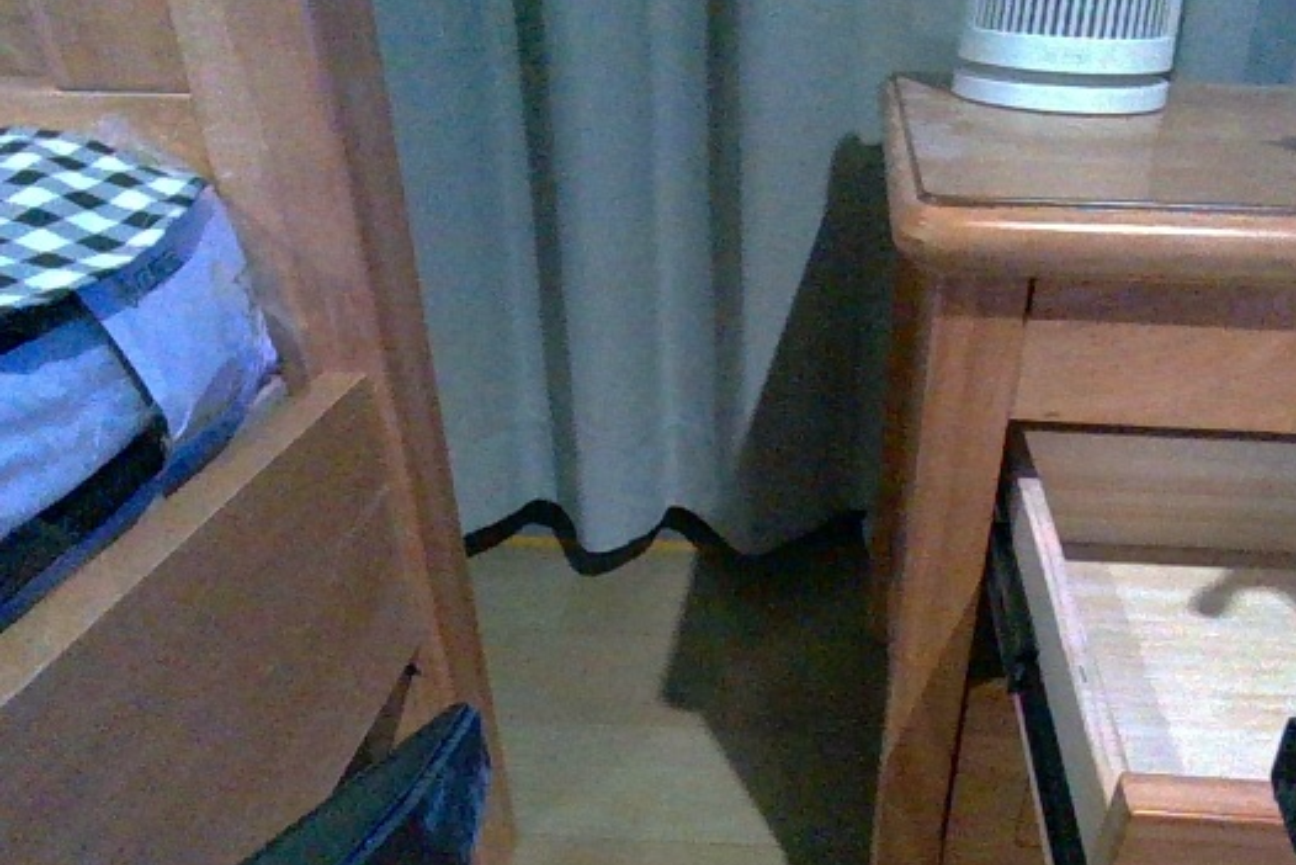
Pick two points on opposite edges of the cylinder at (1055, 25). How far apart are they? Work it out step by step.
Actual span ~ 12.1 cm
Edge pixels: (964, 25), (1178, 25)
Span in pixels = 1178 - 964 = 214 px
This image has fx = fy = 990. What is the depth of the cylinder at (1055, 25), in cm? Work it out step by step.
Depth = focal length * actual span / span in pixels = 990 * 12.1 / 214 = 56.0 cm
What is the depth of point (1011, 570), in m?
0.42
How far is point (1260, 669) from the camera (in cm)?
39.1
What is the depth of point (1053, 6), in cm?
53.8
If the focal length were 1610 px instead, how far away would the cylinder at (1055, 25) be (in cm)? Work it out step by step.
Depth = focal length * actual span / span in pixels = 1610 * 12.1 / 214 = 91.0 cm
